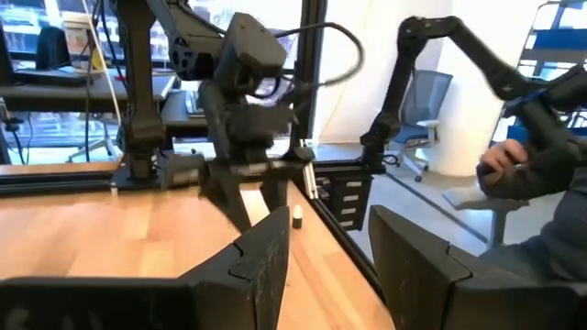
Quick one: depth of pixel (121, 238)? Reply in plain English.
That's 0.50 metres.
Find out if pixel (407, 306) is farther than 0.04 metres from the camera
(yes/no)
Yes.
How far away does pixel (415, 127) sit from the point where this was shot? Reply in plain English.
3.08 metres.
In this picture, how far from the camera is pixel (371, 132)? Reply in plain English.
Maybe 0.83 metres.
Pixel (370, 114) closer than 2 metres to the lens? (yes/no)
No.
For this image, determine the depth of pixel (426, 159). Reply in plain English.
The depth is 3.30 metres.
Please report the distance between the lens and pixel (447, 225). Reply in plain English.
About 2.31 metres from the camera.
